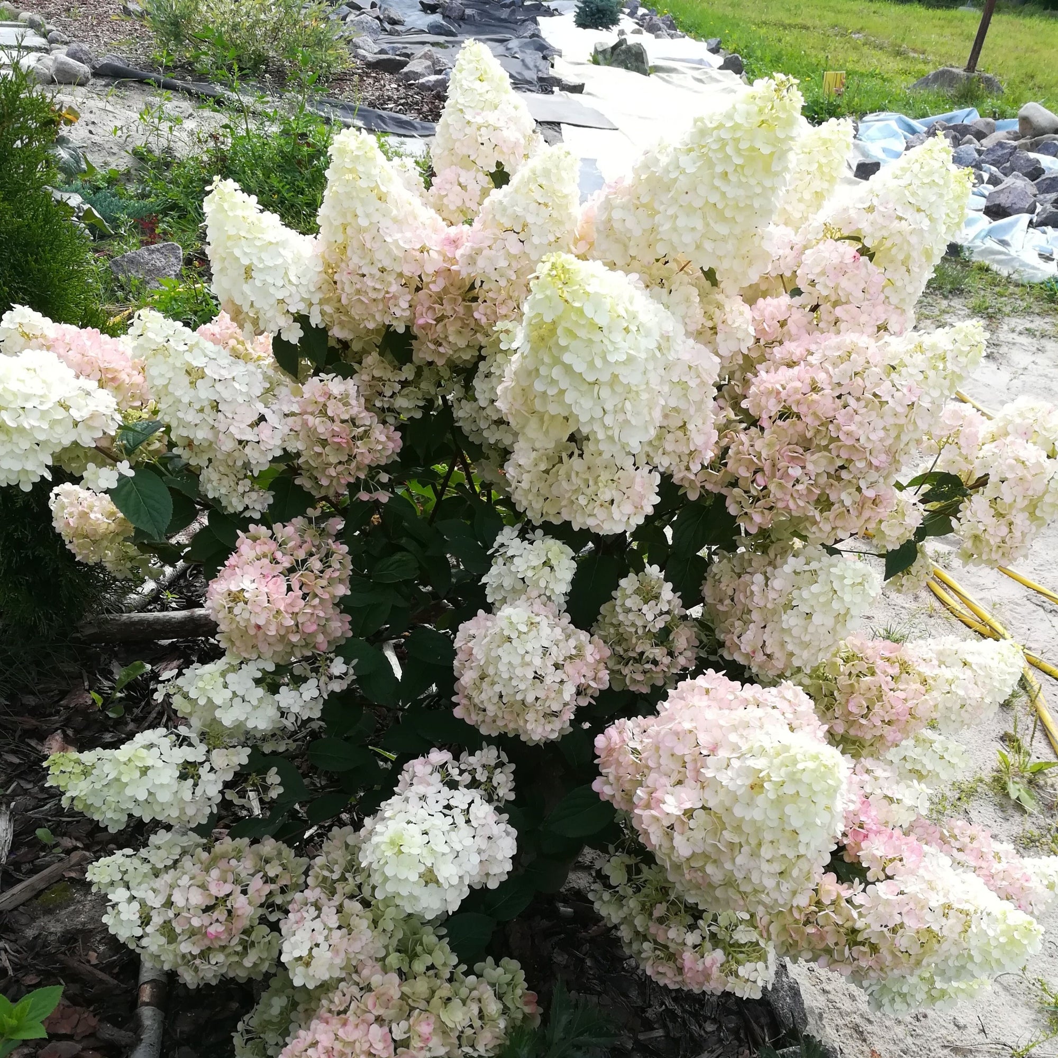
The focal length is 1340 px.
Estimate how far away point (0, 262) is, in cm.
166.1
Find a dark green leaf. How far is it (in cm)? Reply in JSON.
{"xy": [593, 586], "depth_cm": 127.6}
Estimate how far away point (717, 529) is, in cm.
126.7
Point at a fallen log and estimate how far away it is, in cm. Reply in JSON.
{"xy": [147, 626], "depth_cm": 178.6}
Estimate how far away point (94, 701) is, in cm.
169.9
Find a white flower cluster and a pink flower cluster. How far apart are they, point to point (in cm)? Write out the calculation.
White flower cluster: pixel (602, 398), depth ~ 108.3 cm
Pink flower cluster: pixel (282, 591), depth ~ 117.8 cm
Gap in the image plane ~ 32.0 cm
Depth gap = 117.8 - 108.3 = 9.5 cm
Distance = sqrt(gap in the image plane**2 + depth gap**2) = sqrt(32.0**2 + 9.5**2) = 33.4 cm
